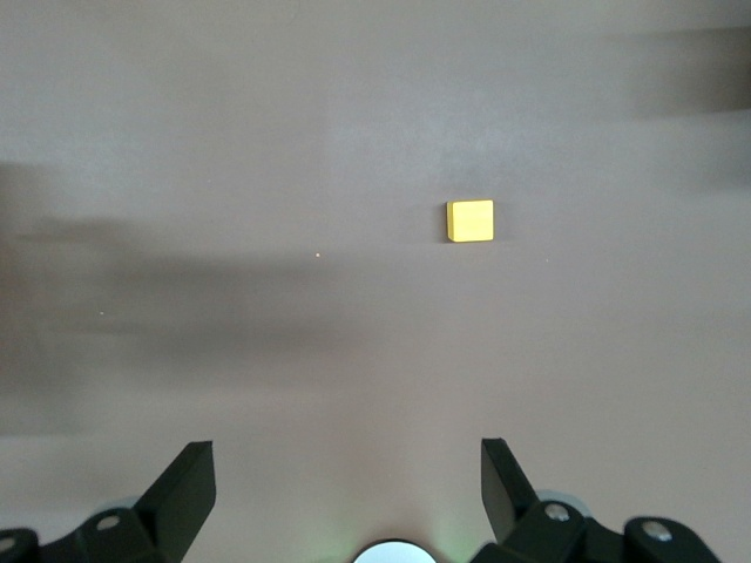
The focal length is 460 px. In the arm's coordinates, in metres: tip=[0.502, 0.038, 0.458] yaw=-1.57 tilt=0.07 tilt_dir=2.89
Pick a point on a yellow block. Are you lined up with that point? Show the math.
Yellow block: at (471, 217)
Spot straight below the gripper: (372, 264)
Offset right in the picture ≈ 0.122 m
Offset up in the picture ≈ 0.064 m
Picture right, in the arm's axes = (cos(yaw), sin(yaw)) = (cos(-1.57), sin(-1.57)) = (0.001, -1.000)
Picture up, in the arm's axes = (-sin(yaw), cos(yaw)) = (1.000, 0.001)
Move = offset right * picture right + offset up * picture up = 0.122 * (0.001, -1.000) + 0.064 * (1.000, 0.001) = (0.064, -0.122) m
Target = tip + move = (0.502, 0.038) + (0.064, -0.122) = (0.566, -0.084) m
Length of the move = sqrt(0.064^2 + (-0.122)^2) = 0.138 m
Lined up (within 0.02 m)? 0.138 >= 0.02, so no
